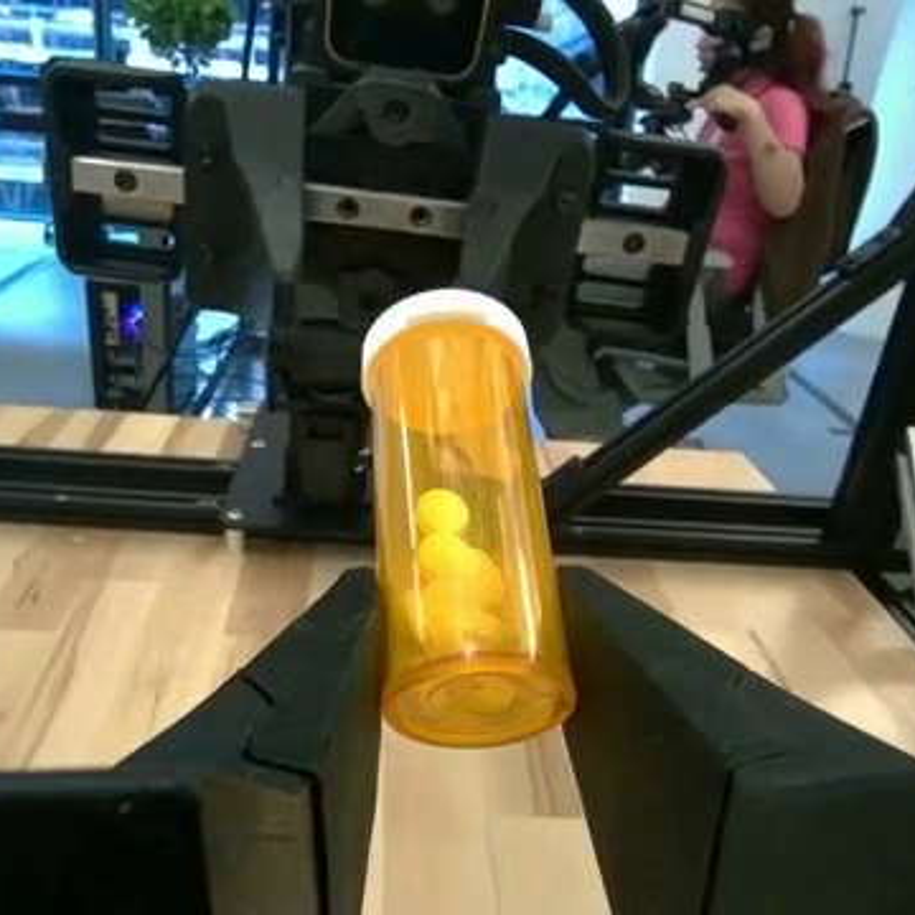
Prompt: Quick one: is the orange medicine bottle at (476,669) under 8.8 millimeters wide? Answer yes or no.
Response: no

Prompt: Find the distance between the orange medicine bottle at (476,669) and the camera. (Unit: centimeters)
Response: 8.9 centimeters

